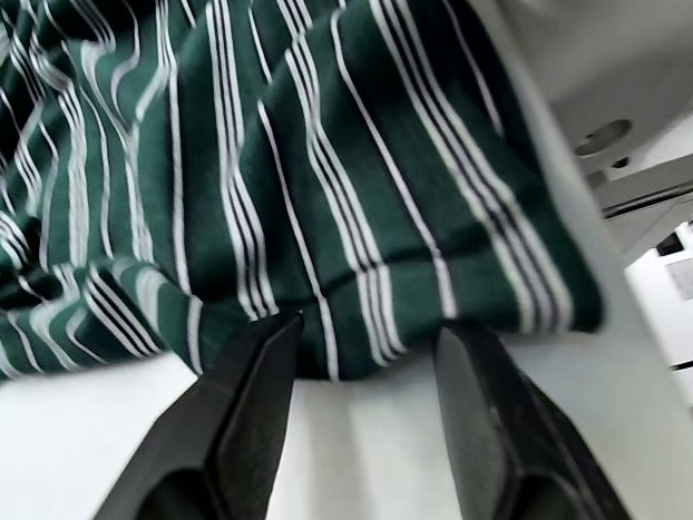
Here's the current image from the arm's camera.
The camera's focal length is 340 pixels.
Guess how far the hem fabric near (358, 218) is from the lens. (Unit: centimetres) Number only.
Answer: 10.3
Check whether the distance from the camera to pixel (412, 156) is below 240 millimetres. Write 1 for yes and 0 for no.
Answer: 1
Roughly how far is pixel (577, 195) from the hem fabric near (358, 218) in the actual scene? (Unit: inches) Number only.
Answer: 2.4
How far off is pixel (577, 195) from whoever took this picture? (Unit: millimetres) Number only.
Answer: 95
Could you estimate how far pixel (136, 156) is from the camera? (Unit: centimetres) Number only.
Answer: 14.4
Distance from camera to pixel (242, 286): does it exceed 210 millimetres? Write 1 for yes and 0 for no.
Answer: 0
